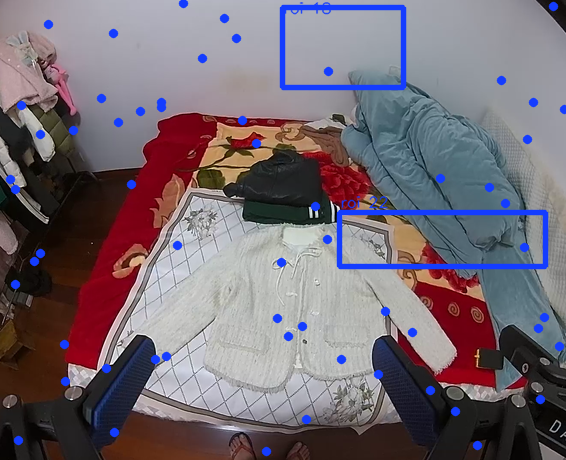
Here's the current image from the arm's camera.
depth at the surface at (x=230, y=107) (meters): 0.83
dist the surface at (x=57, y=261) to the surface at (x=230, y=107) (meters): 1.18
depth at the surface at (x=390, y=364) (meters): 0.09
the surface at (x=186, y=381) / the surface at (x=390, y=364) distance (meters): 0.30
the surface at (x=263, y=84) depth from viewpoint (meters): 0.75
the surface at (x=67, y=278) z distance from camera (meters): 0.96
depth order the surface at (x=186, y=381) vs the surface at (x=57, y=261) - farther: surface at (x=57, y=261)
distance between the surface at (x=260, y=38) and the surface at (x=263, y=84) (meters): 0.16
